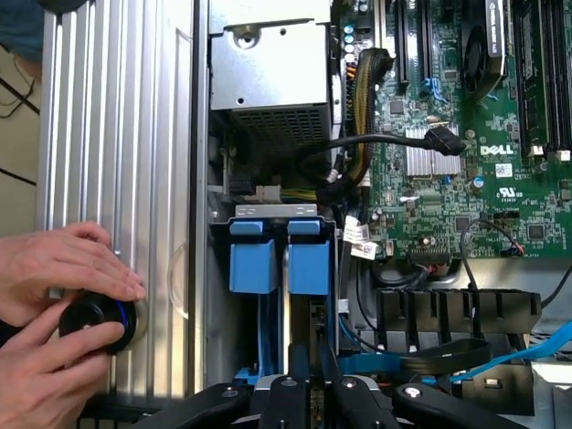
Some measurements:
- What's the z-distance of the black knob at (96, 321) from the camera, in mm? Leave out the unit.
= 318
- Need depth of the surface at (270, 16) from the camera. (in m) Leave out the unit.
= 0.194
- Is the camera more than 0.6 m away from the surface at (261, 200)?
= No
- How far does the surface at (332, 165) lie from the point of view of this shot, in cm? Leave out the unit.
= 33.8
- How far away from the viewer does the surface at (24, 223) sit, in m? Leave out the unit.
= 1.393
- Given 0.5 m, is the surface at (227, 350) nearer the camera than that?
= Yes
